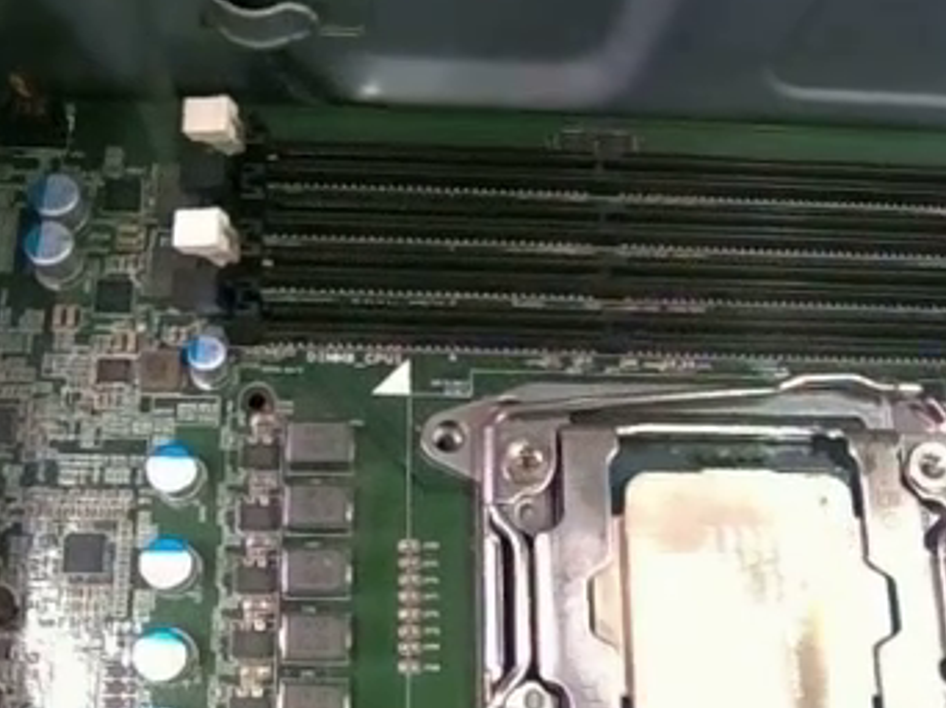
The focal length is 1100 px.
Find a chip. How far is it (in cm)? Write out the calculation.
Pixel: (731, 607)
Endpoints: (623, 608), (889, 608)
Apparent size = 889 − 623 = 266 px
True size ≈ 4.5 cm
Distance = focal length × true size / apparent size = 1100 × 4.5 / 266 = 18.6 cm
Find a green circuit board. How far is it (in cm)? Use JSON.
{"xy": [45, 546], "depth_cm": 17.8}
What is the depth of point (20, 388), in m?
0.185
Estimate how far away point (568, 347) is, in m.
0.193
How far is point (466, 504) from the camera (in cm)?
18.5
